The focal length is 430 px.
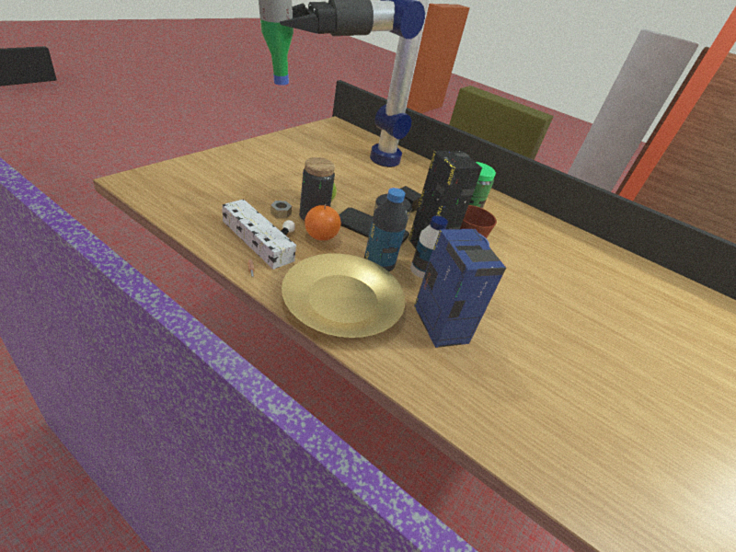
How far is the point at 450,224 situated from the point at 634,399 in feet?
1.42

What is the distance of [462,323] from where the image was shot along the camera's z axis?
26.50 inches

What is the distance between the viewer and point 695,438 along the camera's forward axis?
2.129 feet

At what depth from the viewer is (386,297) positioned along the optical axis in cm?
75.6

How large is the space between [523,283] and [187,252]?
2.177 ft

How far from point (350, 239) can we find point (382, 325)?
0.26 metres

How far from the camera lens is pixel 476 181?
0.80 metres

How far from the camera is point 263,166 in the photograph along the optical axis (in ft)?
3.52

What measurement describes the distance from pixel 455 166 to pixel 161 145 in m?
2.19

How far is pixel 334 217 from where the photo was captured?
0.84m

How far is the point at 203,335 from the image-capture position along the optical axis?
30.7 centimetres

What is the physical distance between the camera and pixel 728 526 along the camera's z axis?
0.55 metres

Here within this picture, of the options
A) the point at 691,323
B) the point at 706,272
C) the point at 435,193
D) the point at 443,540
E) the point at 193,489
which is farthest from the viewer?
the point at 706,272

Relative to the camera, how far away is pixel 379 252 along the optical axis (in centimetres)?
79.6

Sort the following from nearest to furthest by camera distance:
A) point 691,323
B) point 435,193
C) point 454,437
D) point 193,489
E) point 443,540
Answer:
point 443,540, point 193,489, point 454,437, point 435,193, point 691,323

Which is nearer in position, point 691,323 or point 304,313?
point 304,313

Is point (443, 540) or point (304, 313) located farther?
point (304, 313)

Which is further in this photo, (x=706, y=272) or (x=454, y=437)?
(x=706, y=272)

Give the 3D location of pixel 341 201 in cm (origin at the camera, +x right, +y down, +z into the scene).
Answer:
(-6.2, -17.7, 100.9)

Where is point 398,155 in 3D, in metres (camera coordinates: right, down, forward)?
(0.086, -0.338, 1.192)

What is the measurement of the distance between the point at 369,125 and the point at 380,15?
53.8cm

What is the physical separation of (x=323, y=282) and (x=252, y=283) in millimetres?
123

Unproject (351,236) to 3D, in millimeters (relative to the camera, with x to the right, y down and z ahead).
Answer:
(-34, -83, 901)
